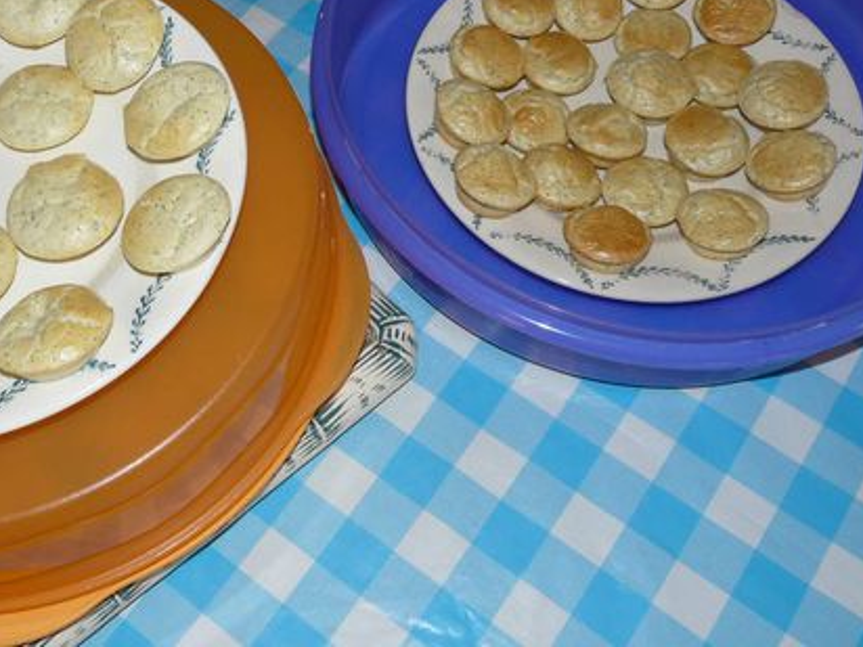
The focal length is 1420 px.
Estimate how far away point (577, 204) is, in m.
0.78
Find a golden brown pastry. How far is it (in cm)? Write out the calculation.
Location: (646, 189)
Endpoints: (604, 176), (683, 199)
Size in pixels = √((683 − 604)² + (199 − 176)²) = 82 px
True size ≈ 4.6 cm
Depth = focal length × true size ÷ size in pixels = 1420 × 4.6 ÷ 82 = 79.7 cm
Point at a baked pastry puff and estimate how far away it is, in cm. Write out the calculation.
Location: (606, 237)
Endpoints: (562, 229), (652, 246)
Size in pixels = √((652 − 562)² + (246 − 229)²) = 92 px
True size ≈ 4.9 cm
Depth = focal length × true size ÷ size in pixels = 1420 × 4.9 ÷ 92 = 75.6 cm
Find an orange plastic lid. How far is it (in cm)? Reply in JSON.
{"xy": [68, 453], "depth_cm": 60.6}
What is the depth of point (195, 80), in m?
0.68
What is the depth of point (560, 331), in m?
0.69
